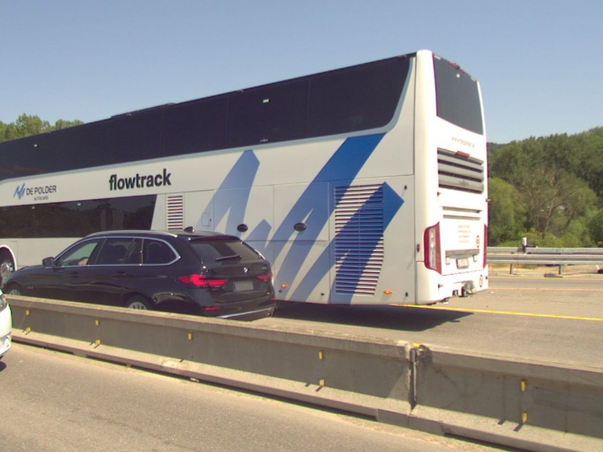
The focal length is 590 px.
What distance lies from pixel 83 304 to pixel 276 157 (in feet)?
13.8

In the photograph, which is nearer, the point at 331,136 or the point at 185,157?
the point at 331,136

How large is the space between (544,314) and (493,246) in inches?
68.9

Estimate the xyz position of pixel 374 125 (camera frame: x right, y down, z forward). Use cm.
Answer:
(103, -143, 888)

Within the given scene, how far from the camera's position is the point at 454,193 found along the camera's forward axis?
330 inches

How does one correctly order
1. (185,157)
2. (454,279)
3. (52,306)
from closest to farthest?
(52,306) < (454,279) < (185,157)

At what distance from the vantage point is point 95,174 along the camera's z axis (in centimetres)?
1243

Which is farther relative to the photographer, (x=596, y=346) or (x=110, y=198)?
(x=110, y=198)

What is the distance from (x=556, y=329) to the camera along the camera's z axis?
895 cm

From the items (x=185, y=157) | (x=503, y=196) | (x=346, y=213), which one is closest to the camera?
(x=346, y=213)

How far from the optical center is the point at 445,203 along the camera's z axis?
27.4 feet

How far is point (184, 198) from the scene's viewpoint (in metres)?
11.0

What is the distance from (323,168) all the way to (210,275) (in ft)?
10.4

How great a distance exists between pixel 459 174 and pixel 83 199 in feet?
26.6

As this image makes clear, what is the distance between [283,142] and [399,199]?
2.24 m

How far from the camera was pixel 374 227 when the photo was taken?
8.89 meters

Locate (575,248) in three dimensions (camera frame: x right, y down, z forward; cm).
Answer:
(887, 72, 2096)

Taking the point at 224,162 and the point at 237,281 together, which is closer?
the point at 237,281

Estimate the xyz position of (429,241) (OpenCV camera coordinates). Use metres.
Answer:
(1.72, 0.21, 8.43)

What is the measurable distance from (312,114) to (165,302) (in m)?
4.09

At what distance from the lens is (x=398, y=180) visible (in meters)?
8.64

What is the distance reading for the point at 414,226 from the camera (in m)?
8.54

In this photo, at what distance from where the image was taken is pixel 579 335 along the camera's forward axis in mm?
8347
